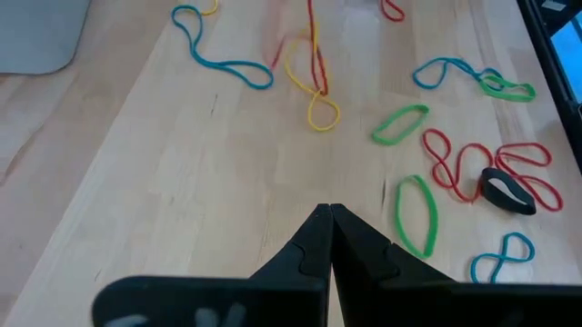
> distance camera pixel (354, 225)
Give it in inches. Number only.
3.4
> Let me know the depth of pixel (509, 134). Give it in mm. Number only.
323
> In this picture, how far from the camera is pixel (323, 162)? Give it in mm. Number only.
263
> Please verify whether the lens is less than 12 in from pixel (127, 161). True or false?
true
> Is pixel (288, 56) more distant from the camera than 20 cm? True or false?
true
